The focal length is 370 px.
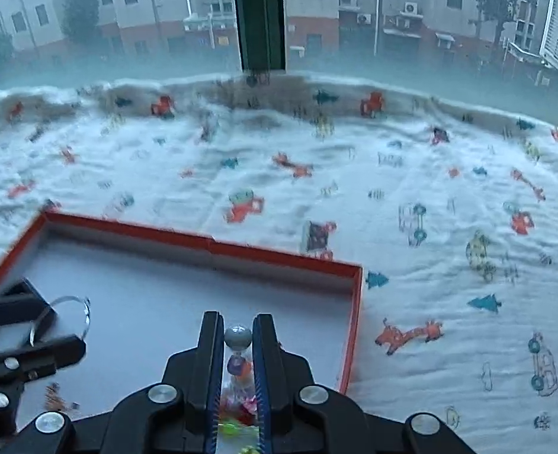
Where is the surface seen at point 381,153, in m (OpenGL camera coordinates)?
(0.115, 0.081, -0.387)

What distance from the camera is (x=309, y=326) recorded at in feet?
0.823

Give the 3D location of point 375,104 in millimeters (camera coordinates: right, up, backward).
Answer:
(124, 152, -430)

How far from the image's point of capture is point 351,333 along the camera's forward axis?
22.4cm

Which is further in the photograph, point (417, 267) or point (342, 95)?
point (342, 95)

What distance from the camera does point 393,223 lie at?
12.54 inches

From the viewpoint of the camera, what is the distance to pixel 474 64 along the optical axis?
40.5cm

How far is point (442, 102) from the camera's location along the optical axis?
1.411 feet

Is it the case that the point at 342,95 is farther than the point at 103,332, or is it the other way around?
the point at 342,95

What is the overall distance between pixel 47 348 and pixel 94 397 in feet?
0.262

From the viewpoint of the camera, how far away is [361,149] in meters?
0.391

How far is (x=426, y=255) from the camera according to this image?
0.292 meters

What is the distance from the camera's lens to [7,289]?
0.246 meters

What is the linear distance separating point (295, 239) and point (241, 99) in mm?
216

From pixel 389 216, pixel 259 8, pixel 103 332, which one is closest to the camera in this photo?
pixel 103 332

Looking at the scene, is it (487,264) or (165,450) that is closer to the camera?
(165,450)

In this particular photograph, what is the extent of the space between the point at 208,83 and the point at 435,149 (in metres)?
0.289

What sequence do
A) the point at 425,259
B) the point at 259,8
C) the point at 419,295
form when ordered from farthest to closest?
1. the point at 259,8
2. the point at 425,259
3. the point at 419,295

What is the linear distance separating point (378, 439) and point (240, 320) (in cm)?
19.6

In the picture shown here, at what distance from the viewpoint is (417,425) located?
0.213 feet

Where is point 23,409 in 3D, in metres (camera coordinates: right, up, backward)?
(-0.182, -0.136, -0.193)

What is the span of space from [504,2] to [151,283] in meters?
0.521

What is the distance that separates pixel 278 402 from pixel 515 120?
497 millimetres
